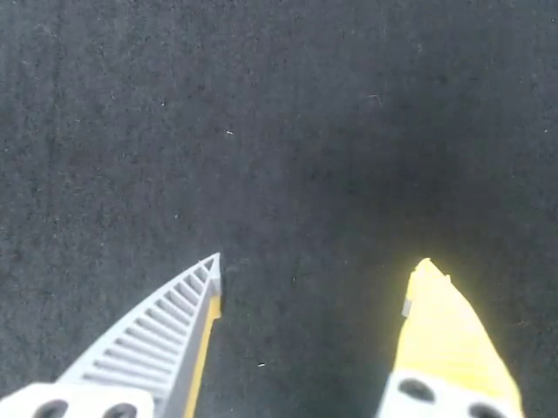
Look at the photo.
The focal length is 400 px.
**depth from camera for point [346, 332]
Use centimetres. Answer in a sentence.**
Point [346, 332] sits about 24.8 cm away.

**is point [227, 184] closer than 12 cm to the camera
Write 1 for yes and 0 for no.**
0

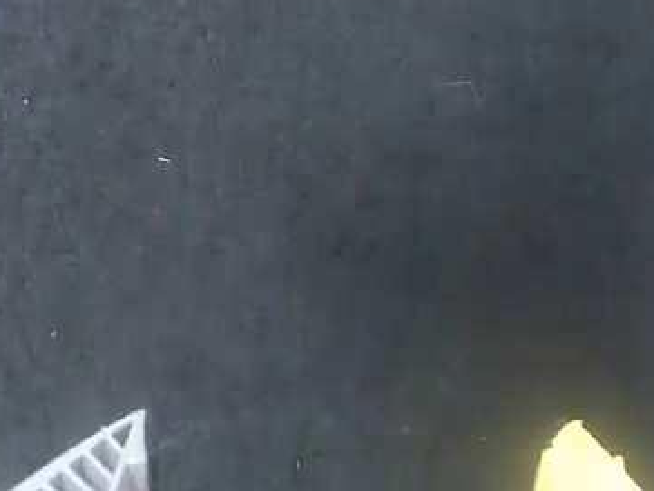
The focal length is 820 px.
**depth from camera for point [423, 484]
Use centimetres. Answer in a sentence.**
Point [423, 484] sits about 24.8 cm away.

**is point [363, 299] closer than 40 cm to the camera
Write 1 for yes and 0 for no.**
1

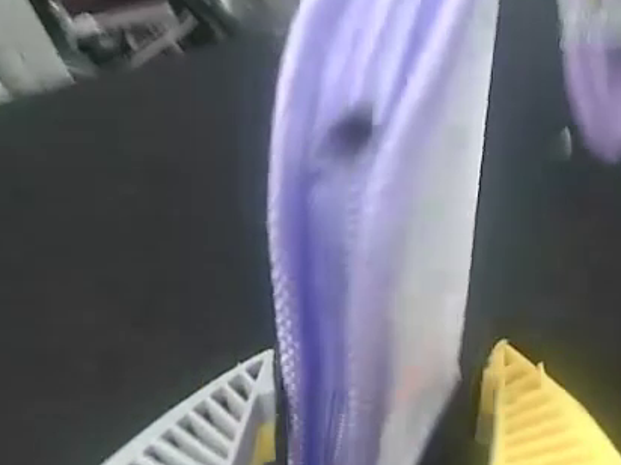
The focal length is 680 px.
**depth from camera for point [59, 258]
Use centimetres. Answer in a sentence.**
Point [59, 258] sits about 34.4 cm away.

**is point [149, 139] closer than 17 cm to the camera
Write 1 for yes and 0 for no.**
0

